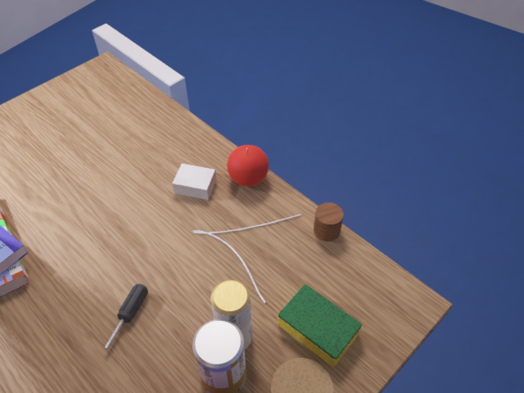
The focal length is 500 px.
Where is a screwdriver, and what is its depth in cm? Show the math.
Pixel: (129, 308)
Opposite edges: (105, 348), (143, 284)
Size in pixels = sqrt((143 - 105)^2 + (348 - 284)^2) = 74 px
Actual size ≈ 10.9 cm
Depth = focal length * actual size / size in pixels = 500 * 10.9 / 74 = 73.6 cm
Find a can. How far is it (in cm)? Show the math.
Pixel: (220, 356)
Opposite edges: (195, 358), (244, 354)
Size in pixels = sqrt((244 - 195)^2 + (358 - 354)^2) = 49 px
Actual size ≈ 6.2 cm
Depth = focal length * actual size / size in pixels = 500 * 6.2 / 49 = 63.3 cm
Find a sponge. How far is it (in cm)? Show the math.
Pixel: (319, 324)
Opposite edges: (289, 301), (349, 346)
Size in pixels = sqrt((349 - 289)^2 + (346 - 301)^2) = 75 px
Actual size ≈ 11.0 cm
Depth = focal length * actual size / size in pixels = 500 * 11.0 / 75 = 73.3 cm
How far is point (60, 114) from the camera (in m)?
1.105
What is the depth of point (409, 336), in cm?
77.9
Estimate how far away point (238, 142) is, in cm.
238.9
